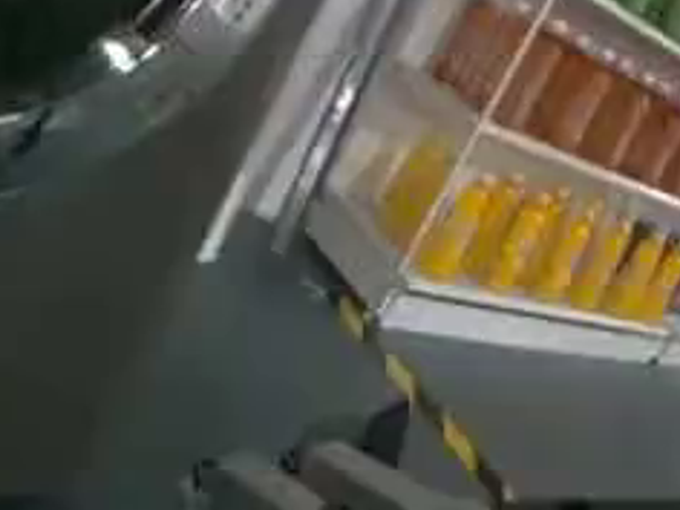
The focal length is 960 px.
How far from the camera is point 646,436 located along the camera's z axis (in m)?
1.884

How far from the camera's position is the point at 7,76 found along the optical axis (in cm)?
77.9

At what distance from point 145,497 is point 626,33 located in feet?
3.688

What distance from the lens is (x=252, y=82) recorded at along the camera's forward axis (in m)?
0.902

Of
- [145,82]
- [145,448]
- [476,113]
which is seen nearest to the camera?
[145,82]

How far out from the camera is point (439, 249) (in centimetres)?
176.5

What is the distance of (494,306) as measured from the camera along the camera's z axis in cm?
189.4

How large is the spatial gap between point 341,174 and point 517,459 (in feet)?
2.195

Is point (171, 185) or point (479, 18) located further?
point (479, 18)

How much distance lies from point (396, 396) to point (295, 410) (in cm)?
23.5

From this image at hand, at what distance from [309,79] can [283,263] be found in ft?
1.154

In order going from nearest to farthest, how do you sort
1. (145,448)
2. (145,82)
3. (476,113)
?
1. (145,82)
2. (145,448)
3. (476,113)

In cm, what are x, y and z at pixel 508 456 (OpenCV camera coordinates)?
(27.4, 32.7, 155.6)

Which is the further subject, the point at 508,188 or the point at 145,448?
the point at 508,188

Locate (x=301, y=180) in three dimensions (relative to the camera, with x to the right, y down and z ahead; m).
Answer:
(-0.066, -0.145, 1.900)

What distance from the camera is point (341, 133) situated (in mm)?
1872

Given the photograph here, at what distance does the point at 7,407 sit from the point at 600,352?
1501 millimetres

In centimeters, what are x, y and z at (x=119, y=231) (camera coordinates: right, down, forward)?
(-18.5, -2.2, 90.7)

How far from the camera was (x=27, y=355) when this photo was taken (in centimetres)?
92.3

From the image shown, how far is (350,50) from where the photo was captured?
5.929 feet

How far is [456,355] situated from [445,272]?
163 millimetres

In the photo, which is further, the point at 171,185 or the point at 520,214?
the point at 520,214

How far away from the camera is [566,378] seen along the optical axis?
1967mm
